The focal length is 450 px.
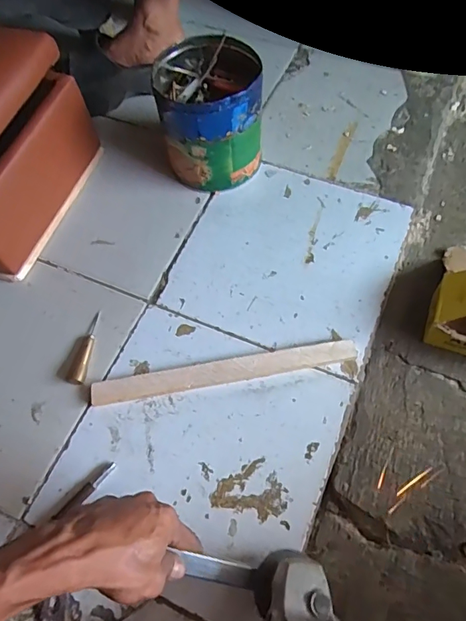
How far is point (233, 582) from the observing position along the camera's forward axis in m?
0.433

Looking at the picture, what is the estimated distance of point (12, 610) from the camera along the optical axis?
1.000 ft

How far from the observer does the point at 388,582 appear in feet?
1.520

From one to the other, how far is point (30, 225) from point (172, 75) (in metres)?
0.296

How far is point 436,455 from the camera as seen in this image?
0.518 m

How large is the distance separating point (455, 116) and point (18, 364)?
0.786 m

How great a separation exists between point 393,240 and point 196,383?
346 millimetres

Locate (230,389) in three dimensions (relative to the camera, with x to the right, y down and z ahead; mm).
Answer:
(-3, 97, 551)

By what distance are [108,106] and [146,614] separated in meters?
0.752

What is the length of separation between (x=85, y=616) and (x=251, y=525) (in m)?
0.188

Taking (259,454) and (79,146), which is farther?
(79,146)

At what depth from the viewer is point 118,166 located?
736 millimetres

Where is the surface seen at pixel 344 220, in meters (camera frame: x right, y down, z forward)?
(0.164, -0.133, 0.661)

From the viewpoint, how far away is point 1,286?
0.639 meters

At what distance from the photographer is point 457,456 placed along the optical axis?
515mm

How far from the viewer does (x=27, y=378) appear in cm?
57.2

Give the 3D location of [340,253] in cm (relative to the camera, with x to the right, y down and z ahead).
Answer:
(15.3, -8.1, 63.6)

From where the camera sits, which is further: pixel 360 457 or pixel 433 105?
pixel 433 105

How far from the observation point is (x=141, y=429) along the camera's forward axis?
0.538 meters

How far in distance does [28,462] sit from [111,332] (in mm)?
182

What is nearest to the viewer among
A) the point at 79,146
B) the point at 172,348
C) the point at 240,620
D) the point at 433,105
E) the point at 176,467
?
the point at 240,620

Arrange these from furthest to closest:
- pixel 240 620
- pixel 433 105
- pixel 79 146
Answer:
pixel 433 105
pixel 79 146
pixel 240 620

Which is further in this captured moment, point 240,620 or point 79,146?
point 79,146
